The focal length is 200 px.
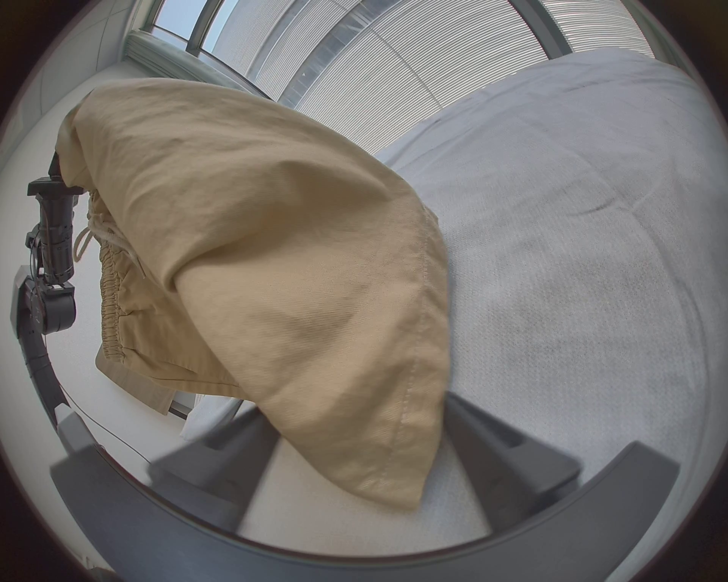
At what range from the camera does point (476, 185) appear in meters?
0.168

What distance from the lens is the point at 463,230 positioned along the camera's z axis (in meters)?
0.147

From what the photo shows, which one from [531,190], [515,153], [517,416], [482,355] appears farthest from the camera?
[515,153]

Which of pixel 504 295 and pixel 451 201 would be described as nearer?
pixel 504 295

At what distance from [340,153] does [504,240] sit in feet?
0.387

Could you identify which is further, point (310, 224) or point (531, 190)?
point (531, 190)

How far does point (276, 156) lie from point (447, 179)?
22.2 cm

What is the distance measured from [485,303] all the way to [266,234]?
0.382 ft

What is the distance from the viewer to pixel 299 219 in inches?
3.09

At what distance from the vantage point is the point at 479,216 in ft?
0.467

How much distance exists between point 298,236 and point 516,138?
275 millimetres

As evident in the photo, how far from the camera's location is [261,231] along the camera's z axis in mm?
70

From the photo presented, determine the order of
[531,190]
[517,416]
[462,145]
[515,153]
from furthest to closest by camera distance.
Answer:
[462,145] → [515,153] → [531,190] → [517,416]

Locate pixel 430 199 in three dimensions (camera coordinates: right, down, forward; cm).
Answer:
(7.9, -10.9, 21.6)

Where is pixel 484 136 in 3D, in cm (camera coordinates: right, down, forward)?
(17.9, -22.9, 21.5)

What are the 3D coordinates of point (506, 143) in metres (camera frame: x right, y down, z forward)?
(0.172, -0.178, 0.167)

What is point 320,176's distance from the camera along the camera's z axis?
7.9cm

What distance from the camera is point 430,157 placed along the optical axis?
0.303 metres

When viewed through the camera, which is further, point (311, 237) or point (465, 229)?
point (465, 229)

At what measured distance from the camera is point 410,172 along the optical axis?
12.88 inches

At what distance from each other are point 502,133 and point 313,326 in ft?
1.079

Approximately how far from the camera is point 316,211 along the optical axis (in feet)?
0.271

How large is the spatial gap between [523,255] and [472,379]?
0.078 meters
